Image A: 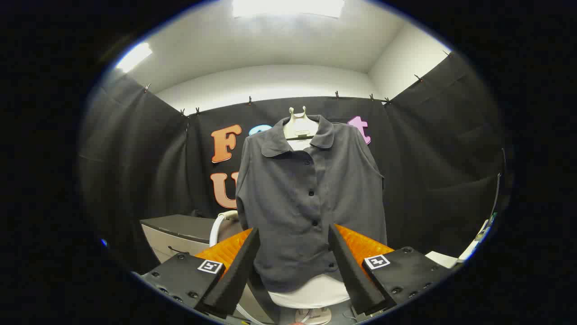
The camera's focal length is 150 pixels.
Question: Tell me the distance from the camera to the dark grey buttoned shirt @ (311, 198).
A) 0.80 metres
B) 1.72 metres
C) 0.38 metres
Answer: C) 0.38 metres

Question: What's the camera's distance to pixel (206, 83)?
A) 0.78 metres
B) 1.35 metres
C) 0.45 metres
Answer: B) 1.35 metres

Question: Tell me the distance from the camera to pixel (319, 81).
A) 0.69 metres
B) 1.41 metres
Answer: B) 1.41 metres

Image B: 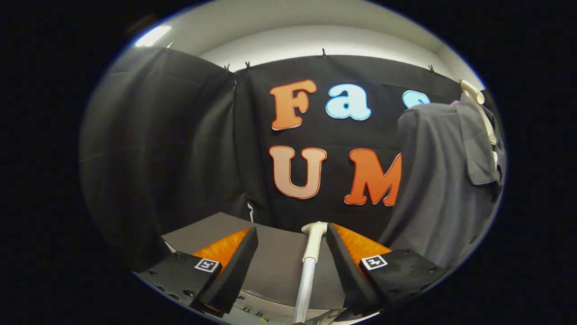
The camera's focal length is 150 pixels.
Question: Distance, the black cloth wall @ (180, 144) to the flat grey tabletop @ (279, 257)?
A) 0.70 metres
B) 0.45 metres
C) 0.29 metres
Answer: A) 0.70 metres

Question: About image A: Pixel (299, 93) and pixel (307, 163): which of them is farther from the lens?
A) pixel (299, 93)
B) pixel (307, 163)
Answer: A) pixel (299, 93)

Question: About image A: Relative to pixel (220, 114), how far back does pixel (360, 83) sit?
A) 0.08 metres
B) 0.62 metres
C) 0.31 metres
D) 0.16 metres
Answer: C) 0.31 metres

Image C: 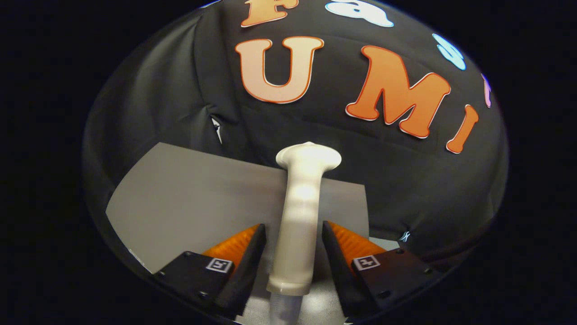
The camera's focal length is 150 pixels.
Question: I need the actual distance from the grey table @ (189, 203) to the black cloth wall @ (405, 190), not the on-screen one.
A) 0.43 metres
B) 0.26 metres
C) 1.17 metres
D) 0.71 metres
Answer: D) 0.71 metres

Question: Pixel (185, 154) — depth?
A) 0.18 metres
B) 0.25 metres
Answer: B) 0.25 metres

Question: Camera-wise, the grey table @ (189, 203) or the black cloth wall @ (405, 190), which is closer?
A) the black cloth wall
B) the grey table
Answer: B) the grey table

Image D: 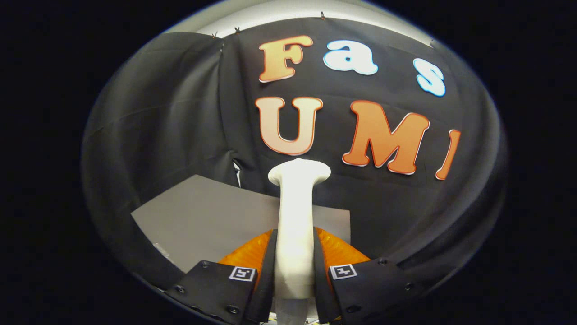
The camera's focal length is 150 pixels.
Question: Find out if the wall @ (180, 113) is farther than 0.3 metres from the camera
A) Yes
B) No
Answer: A) Yes

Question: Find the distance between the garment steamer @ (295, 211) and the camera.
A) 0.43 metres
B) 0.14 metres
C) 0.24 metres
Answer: B) 0.14 metres

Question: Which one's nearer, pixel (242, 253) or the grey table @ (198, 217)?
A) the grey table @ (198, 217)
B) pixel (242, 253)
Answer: B) pixel (242, 253)

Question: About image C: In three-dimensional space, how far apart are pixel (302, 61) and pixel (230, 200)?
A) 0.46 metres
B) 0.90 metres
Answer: A) 0.46 metres

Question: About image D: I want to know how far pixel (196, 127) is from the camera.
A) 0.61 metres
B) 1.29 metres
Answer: A) 0.61 metres

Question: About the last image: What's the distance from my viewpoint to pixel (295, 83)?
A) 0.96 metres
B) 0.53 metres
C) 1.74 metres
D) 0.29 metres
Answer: B) 0.53 metres

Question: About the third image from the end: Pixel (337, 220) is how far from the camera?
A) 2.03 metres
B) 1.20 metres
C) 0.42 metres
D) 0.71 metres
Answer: D) 0.71 metres

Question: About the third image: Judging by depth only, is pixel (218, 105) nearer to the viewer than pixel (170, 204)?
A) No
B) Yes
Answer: A) No

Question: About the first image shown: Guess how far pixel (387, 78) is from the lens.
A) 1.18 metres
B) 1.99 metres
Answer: A) 1.18 metres

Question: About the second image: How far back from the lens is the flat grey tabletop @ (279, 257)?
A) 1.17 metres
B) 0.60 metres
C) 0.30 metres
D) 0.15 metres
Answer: C) 0.30 metres

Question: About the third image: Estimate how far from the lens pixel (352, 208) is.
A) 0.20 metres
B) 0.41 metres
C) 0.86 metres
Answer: A) 0.20 metres

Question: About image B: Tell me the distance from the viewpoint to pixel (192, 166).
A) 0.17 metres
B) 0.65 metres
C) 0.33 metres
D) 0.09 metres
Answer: B) 0.65 metres

